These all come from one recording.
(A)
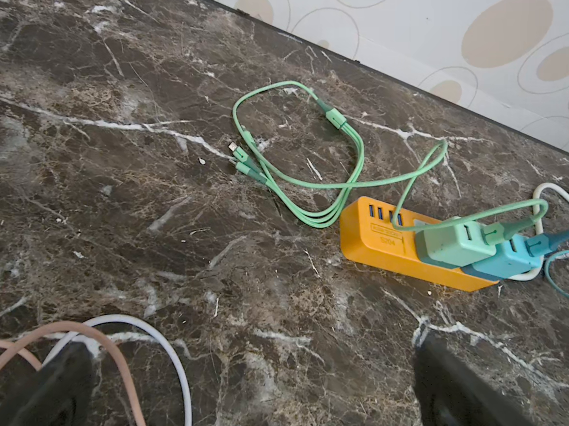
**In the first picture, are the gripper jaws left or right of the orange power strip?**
Left

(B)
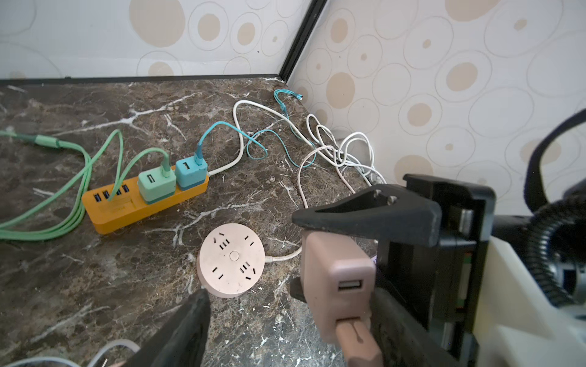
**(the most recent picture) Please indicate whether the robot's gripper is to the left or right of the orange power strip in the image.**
Right

